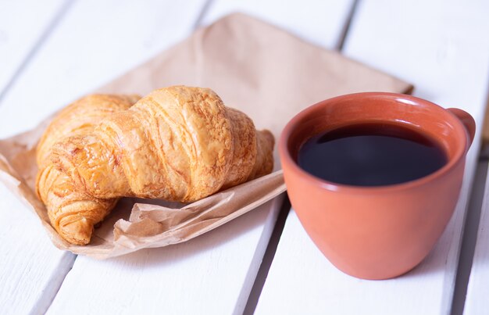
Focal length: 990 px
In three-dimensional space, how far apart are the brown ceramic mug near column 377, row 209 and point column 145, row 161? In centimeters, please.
12.8 centimetres

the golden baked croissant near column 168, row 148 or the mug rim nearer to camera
The mug rim

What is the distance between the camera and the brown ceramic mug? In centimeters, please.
42.6 centimetres

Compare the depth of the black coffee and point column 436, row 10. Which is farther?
Point column 436, row 10

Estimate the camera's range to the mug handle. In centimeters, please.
46.8 centimetres

